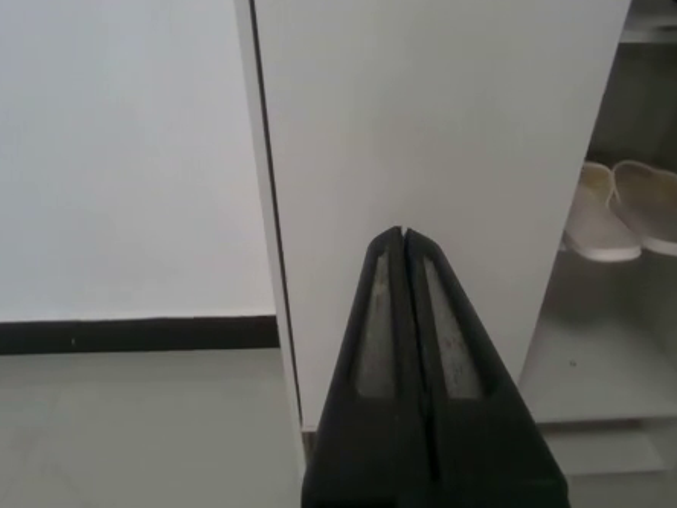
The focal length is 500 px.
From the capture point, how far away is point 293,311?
16.38 inches

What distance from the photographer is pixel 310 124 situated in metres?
0.323

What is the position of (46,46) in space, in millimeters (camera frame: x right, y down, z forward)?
(-310, -221, 553)

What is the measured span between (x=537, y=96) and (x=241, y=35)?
18.9 cm

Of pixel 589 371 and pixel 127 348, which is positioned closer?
pixel 589 371

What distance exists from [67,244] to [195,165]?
0.728ft

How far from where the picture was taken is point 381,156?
341 mm

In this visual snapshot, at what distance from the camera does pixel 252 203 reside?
65.7cm

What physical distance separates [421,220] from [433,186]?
2.9 cm

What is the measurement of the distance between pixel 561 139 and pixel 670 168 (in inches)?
14.42

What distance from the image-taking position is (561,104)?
0.327 meters

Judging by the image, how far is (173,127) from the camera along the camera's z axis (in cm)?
60.1

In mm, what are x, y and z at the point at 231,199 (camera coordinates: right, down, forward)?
(-137, -70, 654)

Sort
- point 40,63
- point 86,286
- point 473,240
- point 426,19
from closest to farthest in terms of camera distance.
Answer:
point 426,19 < point 473,240 < point 40,63 < point 86,286

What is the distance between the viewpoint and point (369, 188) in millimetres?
355

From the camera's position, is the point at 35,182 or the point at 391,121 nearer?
the point at 391,121

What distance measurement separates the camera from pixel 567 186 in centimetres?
36.6

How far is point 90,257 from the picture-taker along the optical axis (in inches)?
27.69

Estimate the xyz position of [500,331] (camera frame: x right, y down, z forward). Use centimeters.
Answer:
(15.0, 7.2, 45.2)

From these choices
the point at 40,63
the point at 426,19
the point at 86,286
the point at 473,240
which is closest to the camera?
the point at 426,19

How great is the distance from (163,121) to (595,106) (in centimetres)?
46.4

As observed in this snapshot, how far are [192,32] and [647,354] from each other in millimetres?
660
